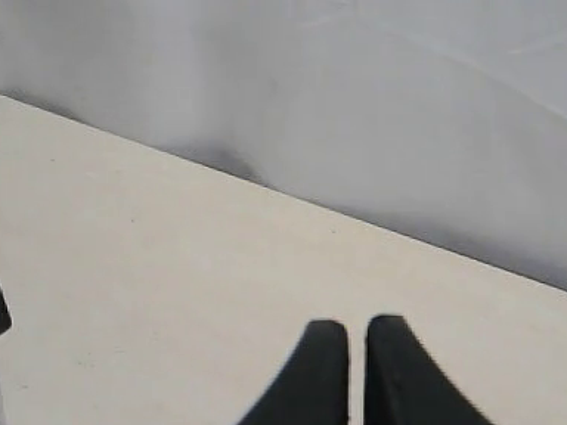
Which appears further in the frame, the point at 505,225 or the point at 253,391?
the point at 505,225

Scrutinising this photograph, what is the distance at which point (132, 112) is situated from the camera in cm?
65.0

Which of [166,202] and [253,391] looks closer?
[253,391]

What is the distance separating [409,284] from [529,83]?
18.1cm

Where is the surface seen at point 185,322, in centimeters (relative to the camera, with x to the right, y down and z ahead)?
(-6.9, 7.7, 51.9)

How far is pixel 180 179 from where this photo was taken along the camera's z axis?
63.4 cm

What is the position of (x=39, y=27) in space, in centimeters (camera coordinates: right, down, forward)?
(-20.3, -15.5, 62.5)

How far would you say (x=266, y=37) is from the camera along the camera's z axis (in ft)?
1.840

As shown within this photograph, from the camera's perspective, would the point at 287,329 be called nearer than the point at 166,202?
Yes

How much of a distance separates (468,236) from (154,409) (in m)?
0.305

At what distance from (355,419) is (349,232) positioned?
0.499m

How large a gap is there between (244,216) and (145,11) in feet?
0.594

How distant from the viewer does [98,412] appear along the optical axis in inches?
18.02

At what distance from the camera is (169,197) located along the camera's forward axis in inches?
24.22

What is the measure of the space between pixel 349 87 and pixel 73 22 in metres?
0.234

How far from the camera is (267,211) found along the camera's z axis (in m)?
0.622

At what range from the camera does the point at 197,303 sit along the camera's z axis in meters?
0.533

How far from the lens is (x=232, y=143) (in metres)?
0.639

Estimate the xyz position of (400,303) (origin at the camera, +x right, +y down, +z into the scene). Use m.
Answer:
(0.092, 0.071, 0.564)

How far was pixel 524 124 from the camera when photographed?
1.779ft

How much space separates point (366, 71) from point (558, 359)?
0.263m
